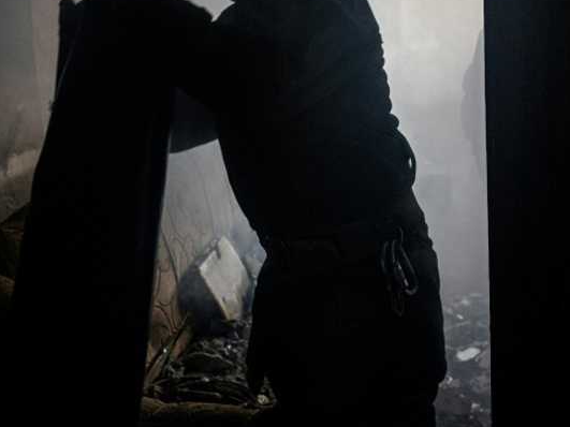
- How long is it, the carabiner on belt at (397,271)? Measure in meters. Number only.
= 0.145
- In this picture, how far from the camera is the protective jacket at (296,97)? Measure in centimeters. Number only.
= 120.6
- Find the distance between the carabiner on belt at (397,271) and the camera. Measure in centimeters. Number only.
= 128.1
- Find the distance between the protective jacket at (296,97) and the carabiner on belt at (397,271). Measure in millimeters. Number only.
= 357
